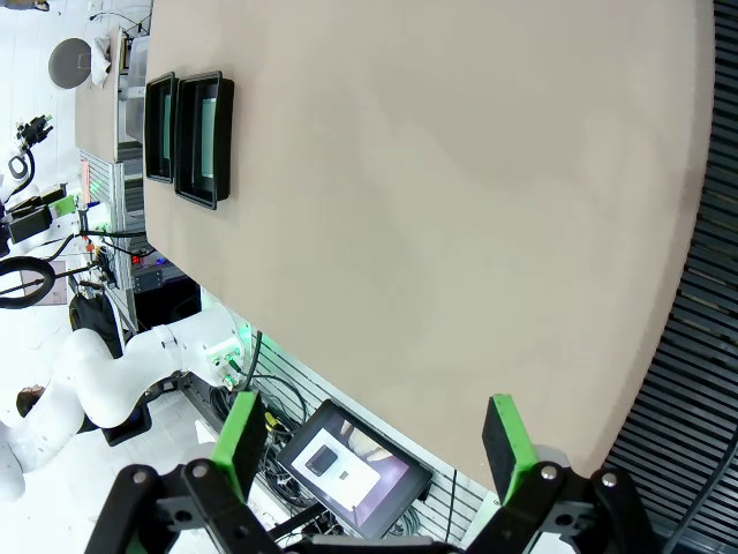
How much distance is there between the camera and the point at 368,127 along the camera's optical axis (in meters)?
0.359

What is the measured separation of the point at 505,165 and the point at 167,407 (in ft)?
11.587

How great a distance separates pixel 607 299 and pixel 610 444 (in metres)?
0.119

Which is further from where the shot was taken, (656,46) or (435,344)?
(435,344)

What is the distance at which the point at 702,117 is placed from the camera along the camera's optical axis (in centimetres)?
17.8

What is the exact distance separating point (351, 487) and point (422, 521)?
0.160 metres

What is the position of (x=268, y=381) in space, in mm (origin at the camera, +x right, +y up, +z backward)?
(-225, -207, -894)

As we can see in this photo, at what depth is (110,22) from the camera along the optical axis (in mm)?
2239

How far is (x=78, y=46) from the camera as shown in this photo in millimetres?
1357

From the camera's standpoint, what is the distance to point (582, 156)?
0.796 ft

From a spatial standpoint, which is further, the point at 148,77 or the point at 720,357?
the point at 148,77

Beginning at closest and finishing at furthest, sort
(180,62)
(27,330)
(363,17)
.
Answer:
(363,17), (180,62), (27,330)

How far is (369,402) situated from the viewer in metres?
0.451

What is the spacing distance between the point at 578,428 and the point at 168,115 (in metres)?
0.757

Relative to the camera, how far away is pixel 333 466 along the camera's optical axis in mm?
648

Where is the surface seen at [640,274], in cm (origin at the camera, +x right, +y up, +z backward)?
(18.1, 1.0, -23.4)

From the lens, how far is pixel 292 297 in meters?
0.501

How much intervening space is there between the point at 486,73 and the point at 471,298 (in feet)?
0.589

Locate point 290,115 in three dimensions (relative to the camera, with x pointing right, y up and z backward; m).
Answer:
(-0.087, 0.192, -0.427)

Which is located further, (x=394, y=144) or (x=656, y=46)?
(x=394, y=144)

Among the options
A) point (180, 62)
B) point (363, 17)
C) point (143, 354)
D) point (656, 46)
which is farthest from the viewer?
point (143, 354)

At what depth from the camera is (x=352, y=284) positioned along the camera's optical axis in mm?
425

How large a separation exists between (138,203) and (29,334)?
175.5 centimetres
